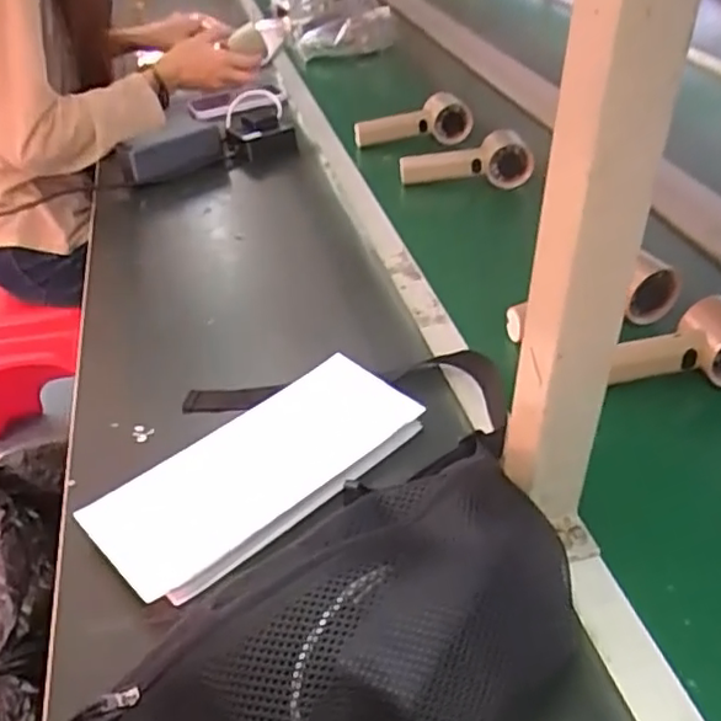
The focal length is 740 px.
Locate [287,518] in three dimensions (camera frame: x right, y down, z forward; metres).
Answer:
(-0.048, 0.104, 0.489)

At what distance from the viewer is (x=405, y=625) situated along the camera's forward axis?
1.204 ft

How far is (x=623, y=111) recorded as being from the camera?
12.66 inches

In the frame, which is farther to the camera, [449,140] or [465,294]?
[449,140]

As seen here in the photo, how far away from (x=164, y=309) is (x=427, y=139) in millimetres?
452

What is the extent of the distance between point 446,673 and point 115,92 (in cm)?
93.2

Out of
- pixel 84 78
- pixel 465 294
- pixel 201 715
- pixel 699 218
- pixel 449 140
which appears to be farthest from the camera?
pixel 84 78

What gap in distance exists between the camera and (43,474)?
764 millimetres

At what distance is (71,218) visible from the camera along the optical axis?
3.513ft

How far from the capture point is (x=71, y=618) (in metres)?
0.47

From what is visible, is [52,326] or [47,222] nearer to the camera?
[47,222]

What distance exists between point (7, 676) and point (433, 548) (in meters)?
0.37

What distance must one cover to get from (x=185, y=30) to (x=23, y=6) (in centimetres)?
37.7

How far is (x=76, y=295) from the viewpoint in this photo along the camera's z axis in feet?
3.81

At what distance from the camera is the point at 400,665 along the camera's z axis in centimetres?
35.8

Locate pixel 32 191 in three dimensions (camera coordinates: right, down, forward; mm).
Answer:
(-463, -239, 1052)

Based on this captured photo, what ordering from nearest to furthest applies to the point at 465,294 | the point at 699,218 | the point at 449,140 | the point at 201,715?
the point at 201,715, the point at 699,218, the point at 465,294, the point at 449,140

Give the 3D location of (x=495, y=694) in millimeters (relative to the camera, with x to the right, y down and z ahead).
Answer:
(67, 167, 372)

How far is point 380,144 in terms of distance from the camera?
101.6 cm

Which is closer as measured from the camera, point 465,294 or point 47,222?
point 465,294

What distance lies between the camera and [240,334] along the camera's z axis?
0.81 metres

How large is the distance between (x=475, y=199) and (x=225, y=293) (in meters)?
0.34

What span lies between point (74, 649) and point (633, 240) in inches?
15.66
